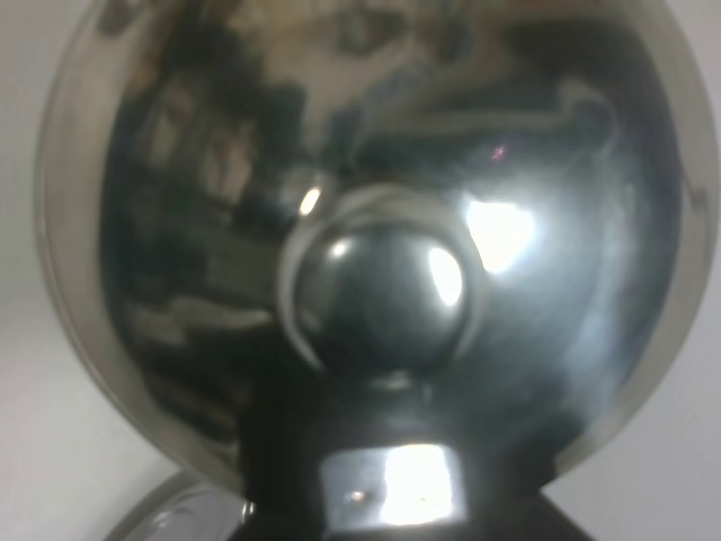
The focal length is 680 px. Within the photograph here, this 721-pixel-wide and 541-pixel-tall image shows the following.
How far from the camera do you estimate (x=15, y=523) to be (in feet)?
0.737

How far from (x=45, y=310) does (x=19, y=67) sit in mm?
67

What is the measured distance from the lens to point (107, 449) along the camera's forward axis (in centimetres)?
24.4

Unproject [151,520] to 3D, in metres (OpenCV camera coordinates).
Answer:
(-0.077, 0.091, 0.254)

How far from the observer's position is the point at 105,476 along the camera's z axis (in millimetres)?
249

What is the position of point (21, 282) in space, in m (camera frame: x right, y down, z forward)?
(-0.090, 0.003, 0.183)

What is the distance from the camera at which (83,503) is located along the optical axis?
24.7 cm

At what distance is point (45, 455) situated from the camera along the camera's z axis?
22.1cm

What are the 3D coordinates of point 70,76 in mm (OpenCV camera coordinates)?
(-70, -47, 166)

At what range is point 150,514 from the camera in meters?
0.256

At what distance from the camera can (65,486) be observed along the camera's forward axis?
23.6cm

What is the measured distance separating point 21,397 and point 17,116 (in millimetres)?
84

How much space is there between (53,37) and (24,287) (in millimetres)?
65

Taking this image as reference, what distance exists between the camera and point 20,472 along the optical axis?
0.216 meters

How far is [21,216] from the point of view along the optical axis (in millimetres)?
174
